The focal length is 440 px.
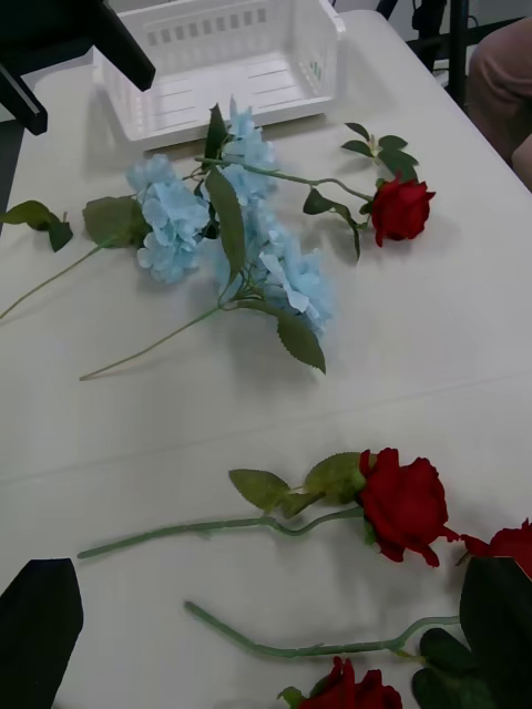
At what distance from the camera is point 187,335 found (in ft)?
1.638

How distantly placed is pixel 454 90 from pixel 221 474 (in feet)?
3.840

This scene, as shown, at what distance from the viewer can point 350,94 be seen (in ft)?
2.427

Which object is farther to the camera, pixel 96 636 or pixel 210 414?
pixel 210 414

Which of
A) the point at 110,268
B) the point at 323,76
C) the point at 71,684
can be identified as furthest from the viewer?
the point at 323,76

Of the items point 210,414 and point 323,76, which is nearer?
point 210,414

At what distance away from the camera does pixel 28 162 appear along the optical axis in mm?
734

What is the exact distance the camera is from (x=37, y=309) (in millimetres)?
546

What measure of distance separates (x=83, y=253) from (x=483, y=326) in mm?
510

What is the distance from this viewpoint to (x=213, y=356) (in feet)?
1.572

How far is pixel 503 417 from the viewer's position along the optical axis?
1.338 feet

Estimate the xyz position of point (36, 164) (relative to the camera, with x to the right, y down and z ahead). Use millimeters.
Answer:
(-378, -323, 727)

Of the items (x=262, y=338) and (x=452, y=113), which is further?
(x=452, y=113)

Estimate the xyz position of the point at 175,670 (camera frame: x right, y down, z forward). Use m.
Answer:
(-0.064, 0.240, 0.328)

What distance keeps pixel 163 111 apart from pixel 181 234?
0.384 meters

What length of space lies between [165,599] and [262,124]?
0.654 m

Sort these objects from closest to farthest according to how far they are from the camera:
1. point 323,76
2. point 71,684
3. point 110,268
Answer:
point 71,684, point 110,268, point 323,76

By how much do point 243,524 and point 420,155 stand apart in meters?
0.565

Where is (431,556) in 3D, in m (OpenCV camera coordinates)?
(0.123, 0.144, 0.311)

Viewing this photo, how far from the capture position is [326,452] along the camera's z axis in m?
0.407

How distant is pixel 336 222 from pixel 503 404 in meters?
0.305

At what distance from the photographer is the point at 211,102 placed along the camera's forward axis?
754 millimetres

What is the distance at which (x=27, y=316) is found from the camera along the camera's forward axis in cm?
54.2
